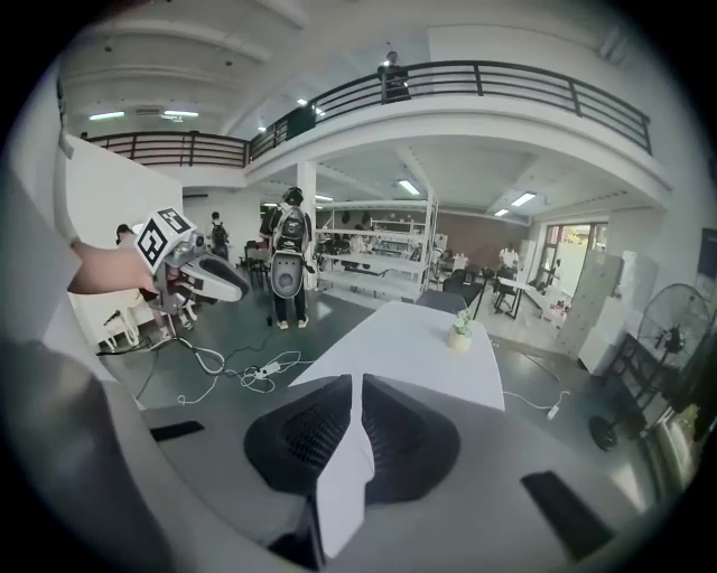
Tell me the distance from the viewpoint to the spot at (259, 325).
2096 mm
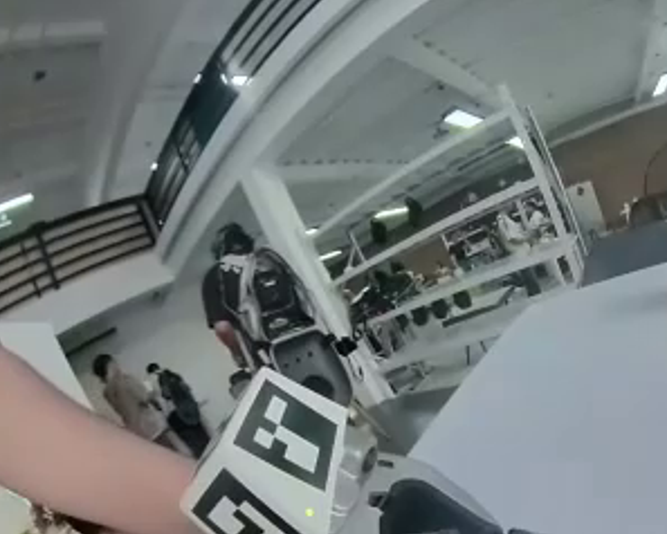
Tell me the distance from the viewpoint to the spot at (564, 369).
394 mm
